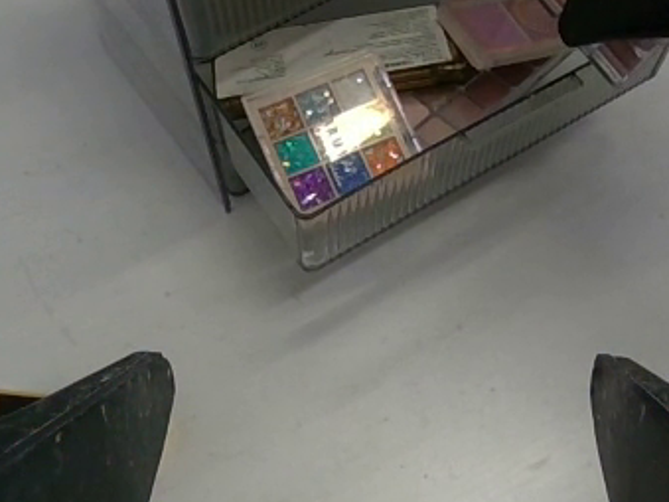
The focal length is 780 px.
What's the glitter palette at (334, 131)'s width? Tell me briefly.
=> The glitter palette at (334, 131): about 6.8 cm.
